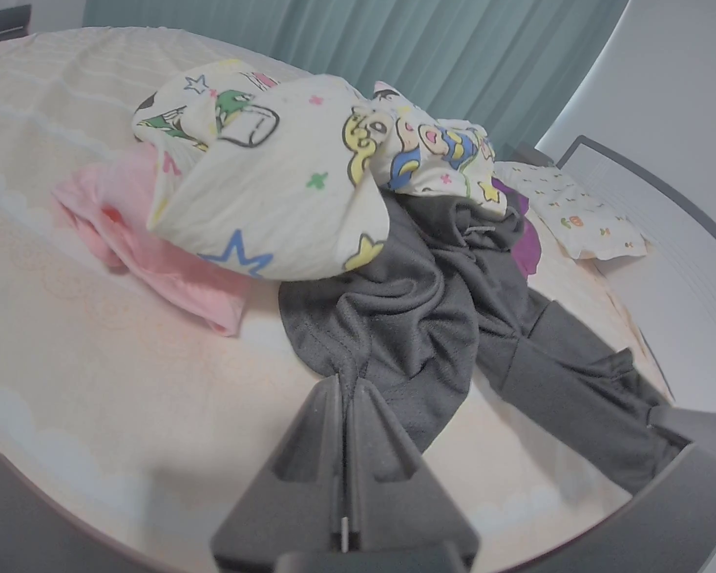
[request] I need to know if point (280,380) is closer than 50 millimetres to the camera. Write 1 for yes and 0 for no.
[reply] 0
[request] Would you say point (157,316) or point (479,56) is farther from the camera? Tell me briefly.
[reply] Farther: point (479,56)
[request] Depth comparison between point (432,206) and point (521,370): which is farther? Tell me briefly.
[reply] point (432,206)
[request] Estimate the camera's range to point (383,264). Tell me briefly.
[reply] The camera is 121 millimetres from point (383,264).
